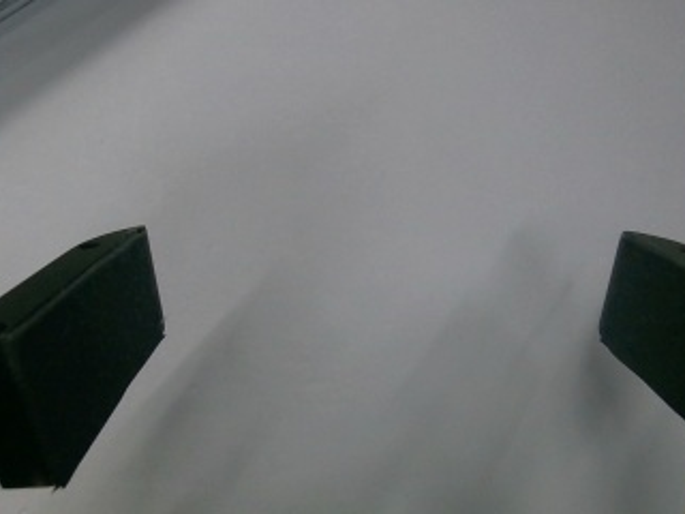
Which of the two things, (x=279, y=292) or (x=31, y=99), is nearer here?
(x=279, y=292)

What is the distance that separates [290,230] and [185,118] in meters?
0.053

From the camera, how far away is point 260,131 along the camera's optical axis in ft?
0.470

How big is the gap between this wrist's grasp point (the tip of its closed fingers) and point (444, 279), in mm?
18

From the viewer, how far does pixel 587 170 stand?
0.433 feet

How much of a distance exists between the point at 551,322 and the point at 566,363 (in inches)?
0.41

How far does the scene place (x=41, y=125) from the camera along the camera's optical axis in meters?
0.149

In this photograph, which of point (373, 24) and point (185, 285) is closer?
point (185, 285)

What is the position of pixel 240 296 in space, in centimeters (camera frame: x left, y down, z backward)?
(2.6, 1.0, -12.2)

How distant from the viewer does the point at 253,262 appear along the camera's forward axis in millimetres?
125

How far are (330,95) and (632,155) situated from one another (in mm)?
92

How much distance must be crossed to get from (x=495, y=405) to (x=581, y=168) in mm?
73

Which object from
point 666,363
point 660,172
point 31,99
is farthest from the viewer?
point 31,99

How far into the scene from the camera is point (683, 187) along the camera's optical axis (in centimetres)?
12.8

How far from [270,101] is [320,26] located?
0.118 ft

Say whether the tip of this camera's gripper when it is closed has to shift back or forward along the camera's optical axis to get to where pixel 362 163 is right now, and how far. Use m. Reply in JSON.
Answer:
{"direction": "forward", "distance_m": 0.025}

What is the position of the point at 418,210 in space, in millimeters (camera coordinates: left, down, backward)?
(-21, -13, -129)

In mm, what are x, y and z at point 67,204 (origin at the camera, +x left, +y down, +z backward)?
(80, -15, -136)

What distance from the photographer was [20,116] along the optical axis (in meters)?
0.151

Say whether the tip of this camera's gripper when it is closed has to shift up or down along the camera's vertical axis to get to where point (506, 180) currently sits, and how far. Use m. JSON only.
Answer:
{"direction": "up", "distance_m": 0.024}

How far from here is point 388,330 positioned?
11.6 centimetres

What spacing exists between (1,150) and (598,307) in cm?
17.9

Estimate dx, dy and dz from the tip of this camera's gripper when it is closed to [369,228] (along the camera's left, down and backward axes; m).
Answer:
(0.004, -0.010, -0.017)

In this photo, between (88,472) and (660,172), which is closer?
(88,472)

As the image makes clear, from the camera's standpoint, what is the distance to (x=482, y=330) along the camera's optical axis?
11.5 centimetres

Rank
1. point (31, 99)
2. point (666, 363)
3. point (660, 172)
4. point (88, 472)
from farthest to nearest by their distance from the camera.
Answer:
point (31, 99)
point (660, 172)
point (88, 472)
point (666, 363)

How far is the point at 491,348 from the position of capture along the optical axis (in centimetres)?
11.3
